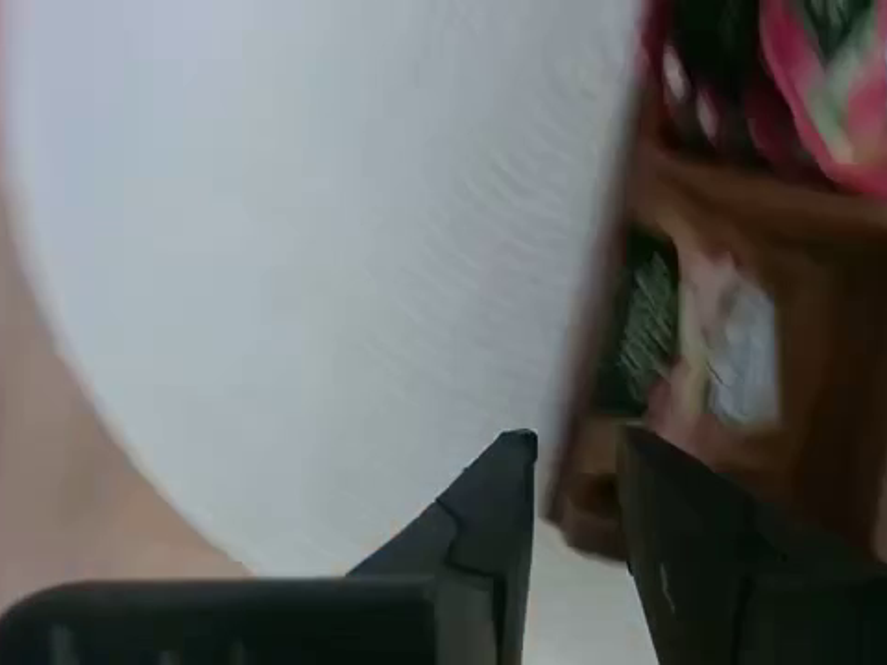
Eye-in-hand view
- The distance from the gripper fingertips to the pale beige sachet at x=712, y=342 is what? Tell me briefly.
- The pale beige sachet at x=712, y=342 sits 5.1 centimetres from the gripper's fingertips.
